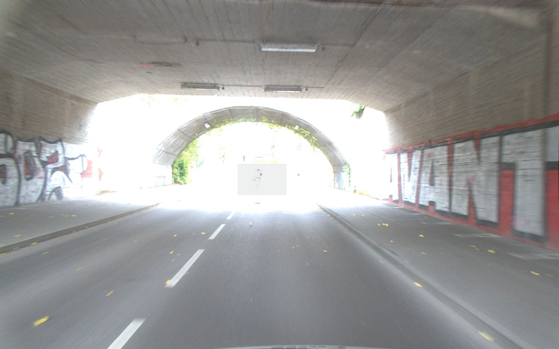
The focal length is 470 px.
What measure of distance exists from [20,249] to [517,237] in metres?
10.5

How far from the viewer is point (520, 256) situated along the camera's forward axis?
27.7ft

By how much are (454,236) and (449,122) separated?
16.8 feet

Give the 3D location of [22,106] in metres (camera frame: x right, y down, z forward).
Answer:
(-8.74, -2.07, 15.73)

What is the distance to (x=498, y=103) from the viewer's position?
38.9 feet

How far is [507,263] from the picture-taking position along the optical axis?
7736 mm

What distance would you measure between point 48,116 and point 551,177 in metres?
16.5

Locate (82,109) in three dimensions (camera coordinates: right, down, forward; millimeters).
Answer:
(-8831, -2598, 20560)

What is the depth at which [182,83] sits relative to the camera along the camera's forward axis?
19449 mm

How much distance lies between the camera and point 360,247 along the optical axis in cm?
987

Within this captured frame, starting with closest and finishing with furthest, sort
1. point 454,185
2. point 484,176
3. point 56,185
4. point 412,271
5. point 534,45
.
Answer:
1. point 412,271
2. point 534,45
3. point 484,176
4. point 454,185
5. point 56,185

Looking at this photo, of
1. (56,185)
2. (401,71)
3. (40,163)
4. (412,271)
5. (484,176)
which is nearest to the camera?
(412,271)

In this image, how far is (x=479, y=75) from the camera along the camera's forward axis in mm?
12995

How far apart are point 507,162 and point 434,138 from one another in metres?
5.23

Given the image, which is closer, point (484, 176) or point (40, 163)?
point (484, 176)

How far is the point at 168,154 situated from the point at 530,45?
1157 inches

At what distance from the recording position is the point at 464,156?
13.8 metres

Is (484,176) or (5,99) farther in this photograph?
(5,99)

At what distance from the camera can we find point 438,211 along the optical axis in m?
15.9

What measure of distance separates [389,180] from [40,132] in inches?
587

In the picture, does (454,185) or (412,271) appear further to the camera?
(454,185)

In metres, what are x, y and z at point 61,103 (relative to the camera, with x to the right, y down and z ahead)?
(-8.81, -2.57, 18.63)

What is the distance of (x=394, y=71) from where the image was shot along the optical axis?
52.1 feet
